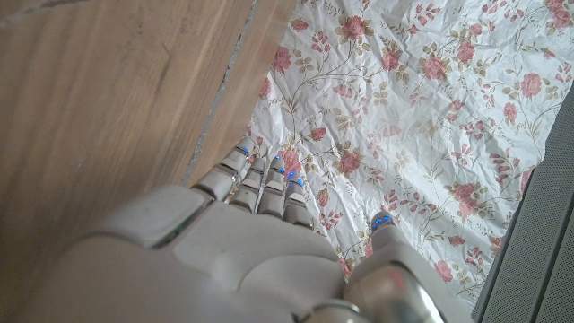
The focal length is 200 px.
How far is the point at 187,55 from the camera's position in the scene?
177 mm

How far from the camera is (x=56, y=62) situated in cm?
9.0

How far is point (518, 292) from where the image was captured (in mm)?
1097

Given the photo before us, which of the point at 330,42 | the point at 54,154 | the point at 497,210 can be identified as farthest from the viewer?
the point at 497,210

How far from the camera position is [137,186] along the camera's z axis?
0.592 feet

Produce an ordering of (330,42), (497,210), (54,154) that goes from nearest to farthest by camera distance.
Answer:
(54,154), (330,42), (497,210)

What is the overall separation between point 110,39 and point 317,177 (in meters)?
0.490

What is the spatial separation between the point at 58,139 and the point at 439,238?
30.38 inches

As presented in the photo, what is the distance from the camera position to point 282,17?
456 millimetres

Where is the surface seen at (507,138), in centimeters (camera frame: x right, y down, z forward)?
(60.9, -7.8, 56.5)

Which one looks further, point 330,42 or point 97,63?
point 330,42

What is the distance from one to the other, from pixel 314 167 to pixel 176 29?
446 mm

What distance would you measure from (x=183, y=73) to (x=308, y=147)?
40.9cm

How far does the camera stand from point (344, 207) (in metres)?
0.562

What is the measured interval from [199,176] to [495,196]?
0.789 m

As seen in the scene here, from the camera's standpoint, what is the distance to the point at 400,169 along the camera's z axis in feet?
1.857

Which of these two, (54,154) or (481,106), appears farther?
(481,106)

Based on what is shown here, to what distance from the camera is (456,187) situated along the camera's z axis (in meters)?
0.585

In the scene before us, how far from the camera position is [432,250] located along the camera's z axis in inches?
23.39

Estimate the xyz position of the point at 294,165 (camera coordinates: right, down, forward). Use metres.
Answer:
(0.011, -0.008, 0.553)

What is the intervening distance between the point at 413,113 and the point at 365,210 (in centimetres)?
28.3

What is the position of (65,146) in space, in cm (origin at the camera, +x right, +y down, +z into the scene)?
(-12.0, -1.1, 10.7)
